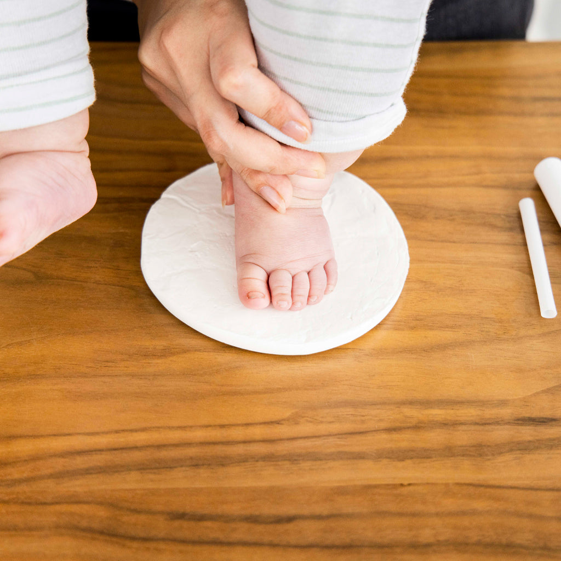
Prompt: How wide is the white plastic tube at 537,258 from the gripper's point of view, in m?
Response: 0.008m

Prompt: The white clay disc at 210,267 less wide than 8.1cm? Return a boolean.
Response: false

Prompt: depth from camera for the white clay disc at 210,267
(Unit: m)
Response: 0.417m

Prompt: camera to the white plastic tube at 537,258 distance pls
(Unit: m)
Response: 0.431m

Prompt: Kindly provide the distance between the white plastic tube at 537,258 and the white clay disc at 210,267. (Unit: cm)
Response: 16.8cm

